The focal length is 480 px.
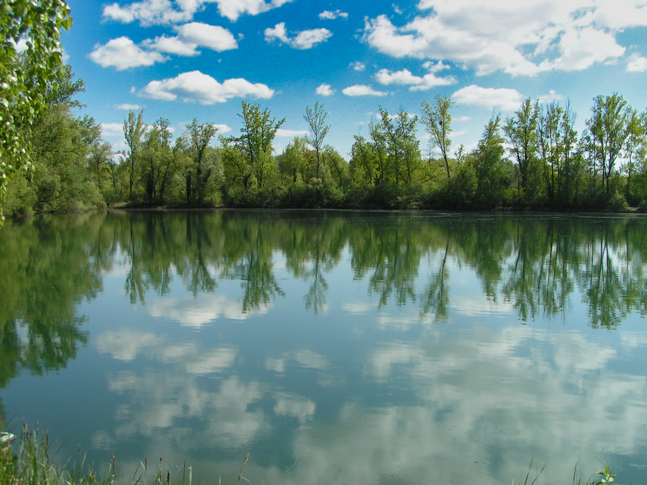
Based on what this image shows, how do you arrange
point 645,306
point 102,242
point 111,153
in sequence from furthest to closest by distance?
point 111,153, point 102,242, point 645,306

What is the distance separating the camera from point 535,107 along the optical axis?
62.8 m

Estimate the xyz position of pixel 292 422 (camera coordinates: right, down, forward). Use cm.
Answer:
(-34, 199, 534)

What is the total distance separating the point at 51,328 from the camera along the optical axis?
895 centimetres

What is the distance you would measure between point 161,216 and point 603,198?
52.4 metres

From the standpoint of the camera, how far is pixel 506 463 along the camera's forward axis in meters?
4.65

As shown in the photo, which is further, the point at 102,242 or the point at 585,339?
the point at 102,242

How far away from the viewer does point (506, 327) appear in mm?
9156

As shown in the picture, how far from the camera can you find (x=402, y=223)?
123 ft

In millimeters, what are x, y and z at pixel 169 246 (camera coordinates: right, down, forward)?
(-7063, 175, 22078)

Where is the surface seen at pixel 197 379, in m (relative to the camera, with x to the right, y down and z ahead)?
(-1.71, 1.85, 6.52)

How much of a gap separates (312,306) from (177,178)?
6386 centimetres

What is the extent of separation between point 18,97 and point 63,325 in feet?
20.4

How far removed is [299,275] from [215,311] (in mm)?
4744

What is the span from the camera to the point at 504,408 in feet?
18.8

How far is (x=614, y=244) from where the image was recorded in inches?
893

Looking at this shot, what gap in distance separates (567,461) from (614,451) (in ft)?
1.94

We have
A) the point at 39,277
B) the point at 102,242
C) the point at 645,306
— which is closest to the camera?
the point at 645,306

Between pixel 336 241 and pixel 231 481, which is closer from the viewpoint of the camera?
pixel 231 481

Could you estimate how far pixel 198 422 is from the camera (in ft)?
17.5

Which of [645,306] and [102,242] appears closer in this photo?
[645,306]

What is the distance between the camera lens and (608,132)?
6038cm

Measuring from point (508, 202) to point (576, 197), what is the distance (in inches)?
318
